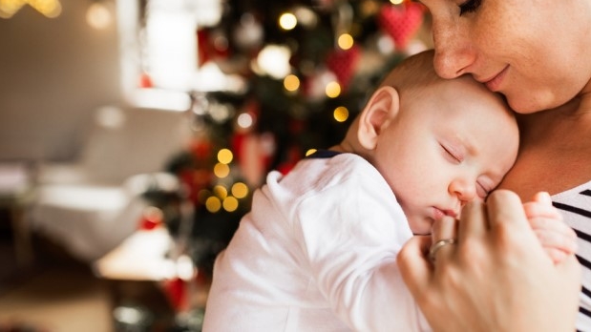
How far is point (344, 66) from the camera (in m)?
2.82
